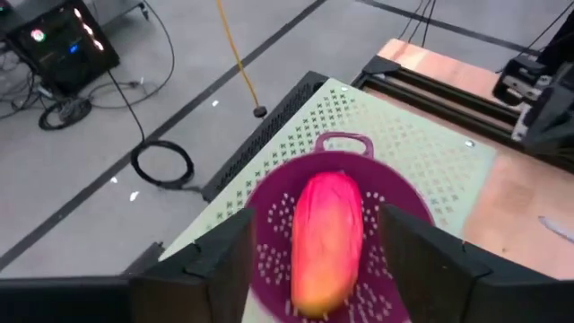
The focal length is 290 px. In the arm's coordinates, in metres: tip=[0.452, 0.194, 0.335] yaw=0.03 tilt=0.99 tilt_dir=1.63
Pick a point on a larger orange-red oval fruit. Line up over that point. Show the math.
Larger orange-red oval fruit: pixel (327, 220)
Where the gripper would land: (311, 290)
Error right in the picture ~ 0.014 m
Error up in the picture ~ 0.050 m
Picture right, in the arm's axes = (cos(yaw), sin(yaw)) = (cos(0.03), sin(0.03)) = (1.000, 0.030)
Picture up, in the arm's axes = (-sin(yaw), cos(yaw)) = (-0.030, 1.000)
Move = error right * picture right + error up * picture up = 0.014 * (1.000, 0.030) + 0.050 * (-0.030, 1.000) = (0.013, 0.050) m
Goal = tip + move = (0.452, 0.194) + (0.013, 0.050) = (0.465, 0.244) m
Length of the move = sqrt(0.013**2 + 0.050**2) = 0.052 m
Lined up before moving (within 0.02 m)? 0.052 >= 0.02, so no
